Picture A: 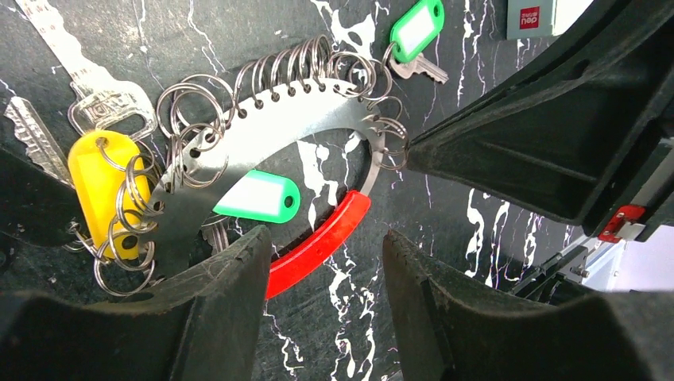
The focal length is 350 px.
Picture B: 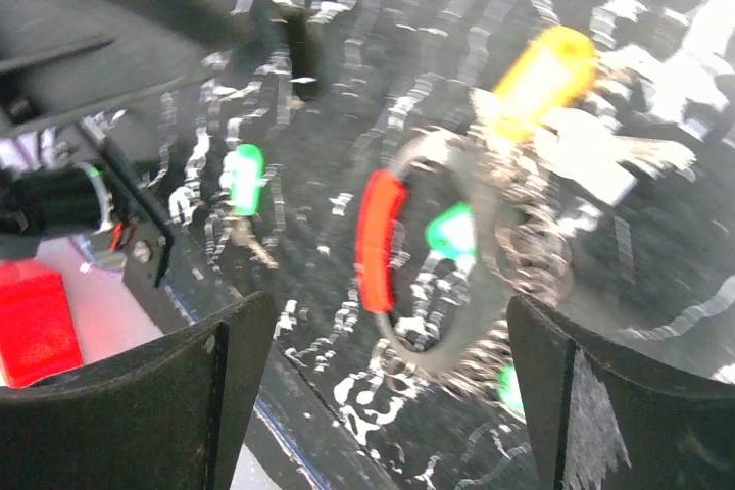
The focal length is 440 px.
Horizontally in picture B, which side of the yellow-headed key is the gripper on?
left
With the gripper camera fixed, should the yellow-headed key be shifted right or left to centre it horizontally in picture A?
right
